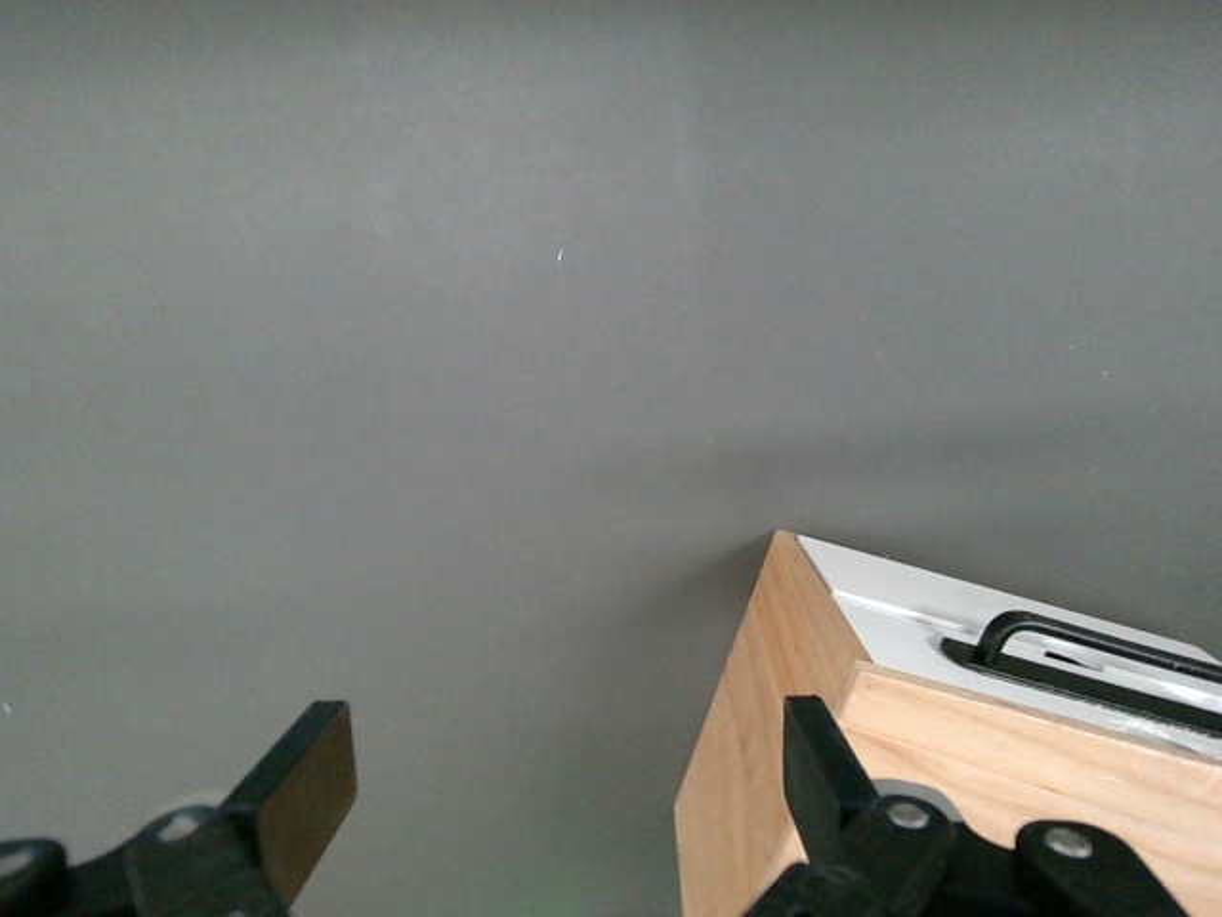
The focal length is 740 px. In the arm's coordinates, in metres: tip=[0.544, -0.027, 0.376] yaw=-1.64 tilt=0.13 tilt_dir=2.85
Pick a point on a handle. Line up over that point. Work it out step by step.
Handle: pixel (1077, 633)
Going straight down, the gripper lands at: (617, 440)
Gap right in the image: about 0.254 m
Gap up in the image: about -0.083 m
Image right, in the arm's axes = (cos(yaw), sin(yaw)) = (cos(-1.64), sin(-1.64)) = (-0.069, -0.998)
Image up, in the arm's axes = (-sin(yaw), cos(yaw)) = (0.998, -0.069)
Move = gap right * image right + gap up * image up = 0.254 * (-0.069, -0.998) + (-0.083) * (0.998, -0.069) = (-0.100, -0.248) m
Target = tip + move = (0.544, -0.027) + (-0.100, -0.248) = (0.444, -0.275) m
Length of the move = sqrt((-0.100)^2 + (-0.248)^2) = 0.267 m
Already lined up (within 0.02 m)? 0.267 >= 0.02, so no
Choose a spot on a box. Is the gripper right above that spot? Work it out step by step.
Box: pixel (898, 746)
Going straight down, the gripper lands at: (617, 440)
Gap right in the image: about 0.141 m
Gap up in the image: about -0.117 m
Image right, in the arm's axes = (cos(yaw), sin(yaw)) = (cos(-1.64), sin(-1.64)) = (-0.069, -0.998)
Image up, in the arm's axes = (-sin(yaw), cos(yaw)) = (0.998, -0.069)
Move = gap right * image right + gap up * image up = 0.141 * (-0.069, -0.998) + (-0.117) * (0.998, -0.069) = (-0.126, -0.133) m
Target = tip + move = (0.544, -0.027) + (-0.126, -0.133) = (0.418, -0.160) m
Length of the move = sqrt((-0.126)^2 + (-0.133)^2) = 0.183 m
Lined up (within 0.02 m)? 0.183 >= 0.02, so no
